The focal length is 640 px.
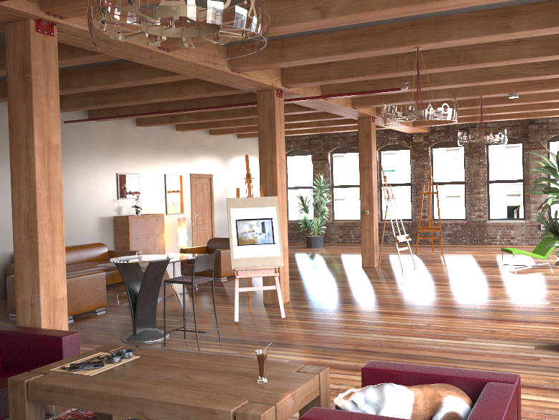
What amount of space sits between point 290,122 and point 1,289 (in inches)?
264

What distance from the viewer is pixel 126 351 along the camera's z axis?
4327mm

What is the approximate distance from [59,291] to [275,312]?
3787mm

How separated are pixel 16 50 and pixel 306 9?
2.47 meters

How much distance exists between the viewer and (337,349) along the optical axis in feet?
21.5

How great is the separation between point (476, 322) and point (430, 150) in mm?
10418

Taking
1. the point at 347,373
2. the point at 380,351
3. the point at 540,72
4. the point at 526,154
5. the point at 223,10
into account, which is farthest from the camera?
the point at 526,154

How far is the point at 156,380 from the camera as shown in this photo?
374 cm

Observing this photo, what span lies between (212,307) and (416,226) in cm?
972

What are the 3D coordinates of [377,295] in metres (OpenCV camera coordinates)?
(1.50, 1.30, 9.77)

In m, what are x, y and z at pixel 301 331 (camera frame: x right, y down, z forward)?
(0.26, 1.41, 7.43)

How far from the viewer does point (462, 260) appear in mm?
13910

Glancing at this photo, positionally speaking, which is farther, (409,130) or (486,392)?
(409,130)

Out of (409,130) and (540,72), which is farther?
(409,130)

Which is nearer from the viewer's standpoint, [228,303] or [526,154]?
[228,303]

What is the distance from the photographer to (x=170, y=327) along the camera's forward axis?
25.8ft

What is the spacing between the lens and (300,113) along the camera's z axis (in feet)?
40.6

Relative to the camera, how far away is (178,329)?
23.0 feet

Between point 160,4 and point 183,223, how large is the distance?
11.9 meters

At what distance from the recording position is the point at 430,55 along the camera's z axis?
8.08m

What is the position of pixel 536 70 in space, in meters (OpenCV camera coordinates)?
(3.59, -1.94, 8.89)

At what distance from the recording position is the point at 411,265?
43.6 feet

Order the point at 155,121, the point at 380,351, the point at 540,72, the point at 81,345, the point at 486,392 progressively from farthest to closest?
the point at 155,121, the point at 540,72, the point at 81,345, the point at 380,351, the point at 486,392
